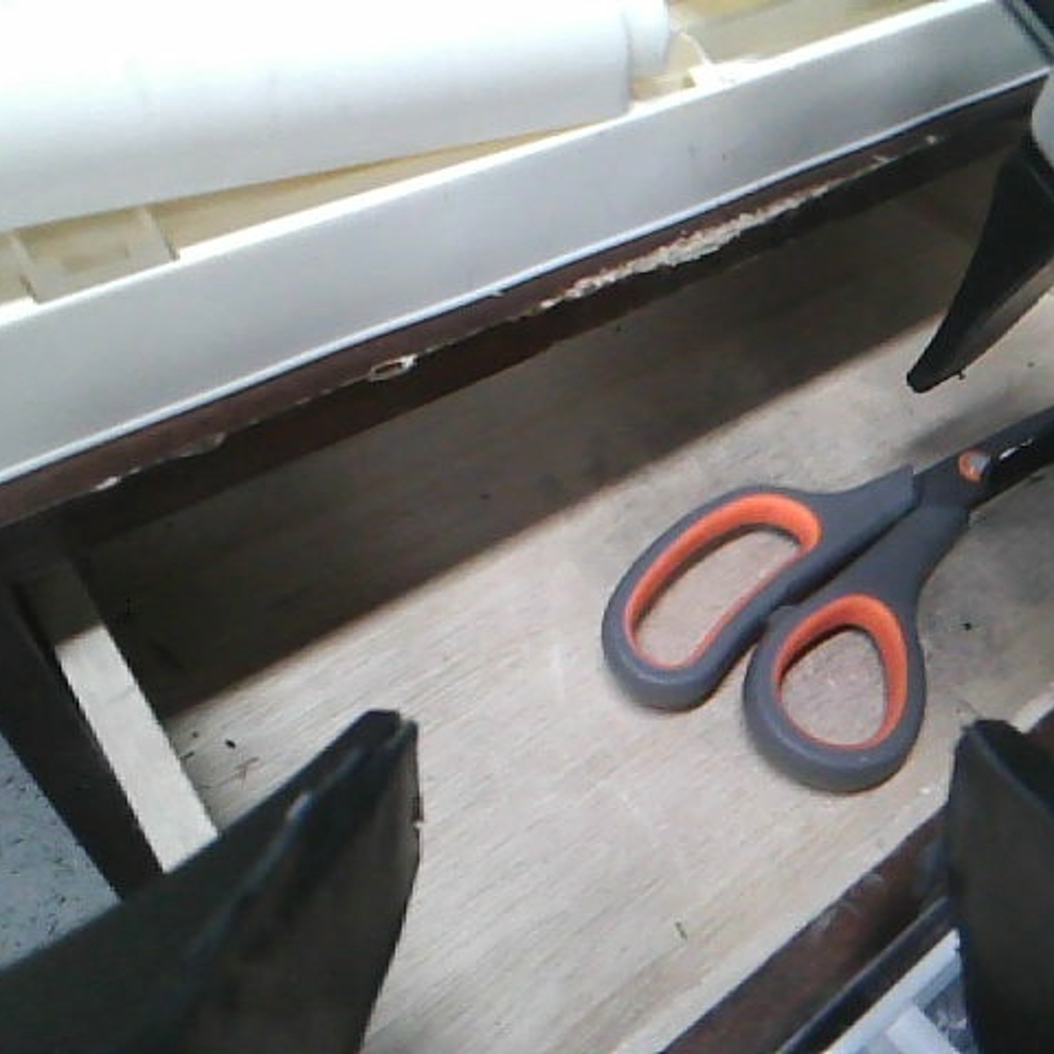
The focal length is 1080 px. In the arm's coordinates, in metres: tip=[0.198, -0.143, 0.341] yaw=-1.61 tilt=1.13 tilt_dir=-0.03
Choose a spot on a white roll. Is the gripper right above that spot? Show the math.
White roll: at (273, 91)
Where the gripper would land: (682, 963)
Error right in the image ≈ -0.064 m
Error up in the image ≈ 0.104 m
Image right, in the arm's axes = (cos(yaw), sin(yaw)) = (cos(-1.61), sin(-1.61)) = (-0.039, -0.999)
Image up, in the arm's axes = (-sin(yaw), cos(yaw)) = (0.999, -0.039)
Move = error right · image right + error up · image up = -0.064 · (-0.039, -0.999) + 0.104 · (0.999, -0.039) = (0.106, 0.060) m
New position = tip + move = (0.198, -0.143) + (0.106, 0.060) = (0.304, -0.083) m
Length of the move = √(0.106² + 0.060²) = 0.122 m
Lined up (within 0.02 m)? 0.122 ≥ 0.02, so no
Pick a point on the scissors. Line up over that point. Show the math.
Scissors: at (875, 547)
Where the gripper would land: (682, 963)
Error right in the image ≈ 0.049 m
Error up in the image ≈ 0.125 m
Image right, in the arm's axes = (cos(yaw), sin(yaw)) = (cos(-1.61), sin(-1.61)) = (-0.039, -0.999)
Image up, in the arm's axes = (-sin(yaw), cos(yaw)) = (0.999, -0.039)
Move = error right · image right + error up · image up = 0.049 · (-0.039, -0.999) + 0.125 · (0.999, -0.039) = (0.123, -0.054) m
New position = tip + move = (0.198, -0.143) + (0.123, -0.054) = (0.321, -0.197) m
Length of the move = √(0.123² + (-0.054)²) = 0.134 m
Lined up before the move (within 0.02 m)? 0.134 ≥ 0.02, so no
